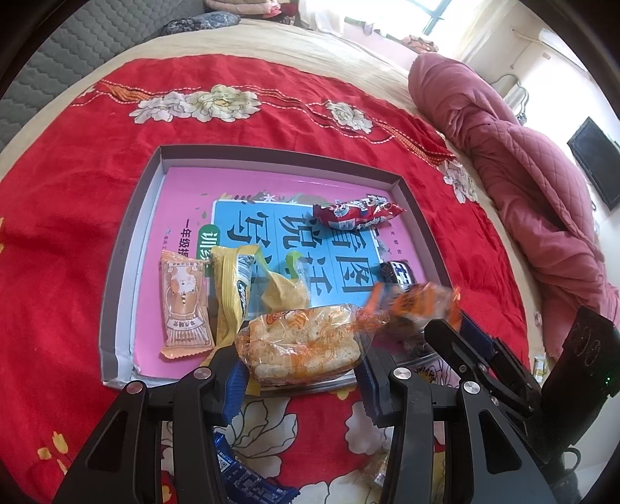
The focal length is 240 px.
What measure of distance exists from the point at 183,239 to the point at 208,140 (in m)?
0.150

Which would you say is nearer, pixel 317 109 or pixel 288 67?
pixel 317 109

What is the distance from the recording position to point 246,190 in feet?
0.765

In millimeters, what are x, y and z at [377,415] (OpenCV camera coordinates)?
(23, 49, 65)

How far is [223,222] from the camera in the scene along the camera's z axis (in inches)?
8.17

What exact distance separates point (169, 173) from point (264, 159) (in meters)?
0.107

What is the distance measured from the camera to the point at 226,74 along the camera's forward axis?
1.099 ft

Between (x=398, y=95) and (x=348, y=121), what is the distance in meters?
0.510

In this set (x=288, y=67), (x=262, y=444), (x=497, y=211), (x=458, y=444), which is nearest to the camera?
(x=458, y=444)

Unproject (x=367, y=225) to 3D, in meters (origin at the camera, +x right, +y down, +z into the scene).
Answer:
(0.067, -0.044, 0.248)

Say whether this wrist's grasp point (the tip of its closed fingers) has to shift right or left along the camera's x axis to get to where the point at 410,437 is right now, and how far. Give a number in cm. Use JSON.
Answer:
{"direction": "right", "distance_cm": 2.8}

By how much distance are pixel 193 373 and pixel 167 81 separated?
48.7 cm

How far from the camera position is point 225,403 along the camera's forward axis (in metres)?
0.068

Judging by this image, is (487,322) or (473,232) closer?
(487,322)

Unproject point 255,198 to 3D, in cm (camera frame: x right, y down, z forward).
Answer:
(-5.0, -6.8, 23.2)

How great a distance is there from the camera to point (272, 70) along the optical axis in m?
0.389

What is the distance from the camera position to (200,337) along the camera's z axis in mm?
143

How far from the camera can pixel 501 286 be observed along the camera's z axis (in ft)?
1.055

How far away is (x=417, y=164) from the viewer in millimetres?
363

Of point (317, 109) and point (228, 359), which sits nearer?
point (228, 359)

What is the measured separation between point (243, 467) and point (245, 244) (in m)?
0.177

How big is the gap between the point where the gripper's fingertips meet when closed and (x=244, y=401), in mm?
71

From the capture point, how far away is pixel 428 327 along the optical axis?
0.462 feet

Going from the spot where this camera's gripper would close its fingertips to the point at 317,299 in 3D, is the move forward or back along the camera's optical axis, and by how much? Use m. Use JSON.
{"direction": "forward", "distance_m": 0.069}

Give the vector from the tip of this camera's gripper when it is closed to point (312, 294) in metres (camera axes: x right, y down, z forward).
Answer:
(0.007, -0.011, 0.069)

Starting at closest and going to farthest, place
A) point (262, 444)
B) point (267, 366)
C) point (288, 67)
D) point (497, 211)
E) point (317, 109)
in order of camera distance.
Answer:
point (267, 366) < point (262, 444) < point (317, 109) < point (288, 67) < point (497, 211)

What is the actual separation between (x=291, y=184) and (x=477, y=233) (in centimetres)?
35.5
